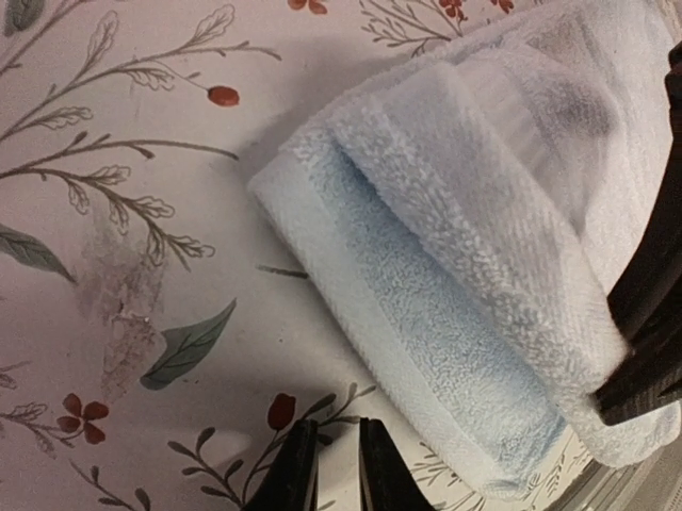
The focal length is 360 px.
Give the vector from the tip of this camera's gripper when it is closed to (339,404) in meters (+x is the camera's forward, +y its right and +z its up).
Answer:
(0.005, 0.000, 0.007)

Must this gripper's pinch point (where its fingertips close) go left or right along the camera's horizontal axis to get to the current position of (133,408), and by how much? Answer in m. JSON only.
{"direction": "left", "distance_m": 0.052}

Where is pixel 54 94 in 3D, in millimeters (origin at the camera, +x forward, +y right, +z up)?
(65, -70, 39)

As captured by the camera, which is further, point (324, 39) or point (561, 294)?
point (324, 39)

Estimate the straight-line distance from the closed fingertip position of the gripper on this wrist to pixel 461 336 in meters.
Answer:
0.046

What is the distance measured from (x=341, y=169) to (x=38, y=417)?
0.101 m

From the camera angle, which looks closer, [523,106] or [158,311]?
[158,311]

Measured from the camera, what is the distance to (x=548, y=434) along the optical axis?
0.123 metres

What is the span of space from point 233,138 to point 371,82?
0.039m

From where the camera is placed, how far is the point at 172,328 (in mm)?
80

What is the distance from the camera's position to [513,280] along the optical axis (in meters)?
0.066

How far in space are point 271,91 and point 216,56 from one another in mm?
17

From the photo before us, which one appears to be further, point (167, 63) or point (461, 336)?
point (461, 336)

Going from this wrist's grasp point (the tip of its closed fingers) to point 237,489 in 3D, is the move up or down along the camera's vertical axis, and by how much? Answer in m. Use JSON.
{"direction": "down", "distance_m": 0.017}

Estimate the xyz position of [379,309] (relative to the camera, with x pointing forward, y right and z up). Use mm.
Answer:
(92, 11, -15)

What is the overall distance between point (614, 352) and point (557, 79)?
0.108 m

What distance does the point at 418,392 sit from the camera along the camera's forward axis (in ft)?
0.331

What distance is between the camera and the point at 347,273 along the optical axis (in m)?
0.087

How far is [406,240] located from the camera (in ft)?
0.300

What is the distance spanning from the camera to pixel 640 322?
65mm

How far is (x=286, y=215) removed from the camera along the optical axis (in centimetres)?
7.9

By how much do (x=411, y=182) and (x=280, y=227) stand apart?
0.030 m

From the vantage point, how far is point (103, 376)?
73 millimetres

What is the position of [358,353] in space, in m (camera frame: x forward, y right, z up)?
(0.097, 0.006, -0.028)
